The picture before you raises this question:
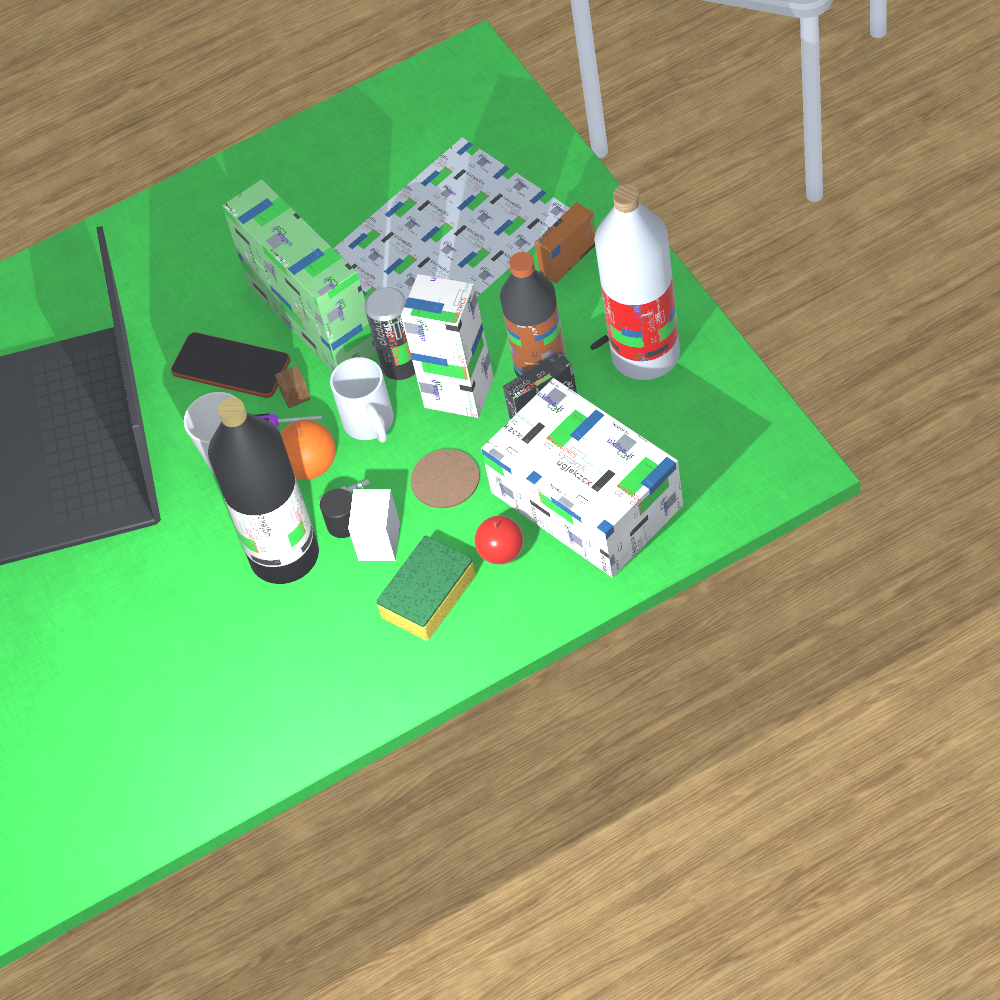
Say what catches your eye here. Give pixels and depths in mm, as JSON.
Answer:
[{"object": "sponge", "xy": [426, 587], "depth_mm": 3024}]

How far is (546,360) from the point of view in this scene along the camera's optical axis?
3.147m

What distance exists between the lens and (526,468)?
3.026 metres

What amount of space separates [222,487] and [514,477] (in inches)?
13.96

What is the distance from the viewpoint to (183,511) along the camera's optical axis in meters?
3.176

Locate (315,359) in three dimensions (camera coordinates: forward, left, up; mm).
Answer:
(3283, 240, 183)

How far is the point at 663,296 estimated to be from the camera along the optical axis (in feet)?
10.106

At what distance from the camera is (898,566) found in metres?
3.789

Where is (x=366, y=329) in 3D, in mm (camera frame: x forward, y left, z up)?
(3229, 171, 218)

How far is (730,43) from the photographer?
4.413m

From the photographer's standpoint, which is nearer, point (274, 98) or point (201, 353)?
point (201, 353)

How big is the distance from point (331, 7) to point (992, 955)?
7.004ft

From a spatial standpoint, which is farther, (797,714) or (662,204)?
(662,204)

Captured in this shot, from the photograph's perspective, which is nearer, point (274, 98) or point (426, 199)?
point (426, 199)

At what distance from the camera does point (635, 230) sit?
9.800 feet

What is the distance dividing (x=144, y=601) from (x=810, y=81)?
1.475 m

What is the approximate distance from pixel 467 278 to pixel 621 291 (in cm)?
33.3

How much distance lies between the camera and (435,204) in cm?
340.3
